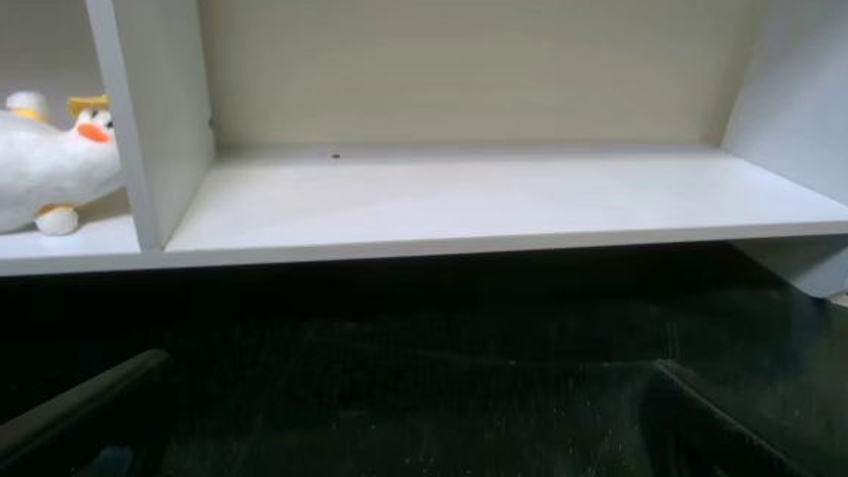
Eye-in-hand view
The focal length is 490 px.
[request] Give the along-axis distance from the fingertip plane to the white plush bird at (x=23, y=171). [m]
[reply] 0.184 metres.
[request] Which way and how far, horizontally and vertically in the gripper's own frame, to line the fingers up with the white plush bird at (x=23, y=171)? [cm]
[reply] Left 23.0 centimetres, down 3.8 centimetres.
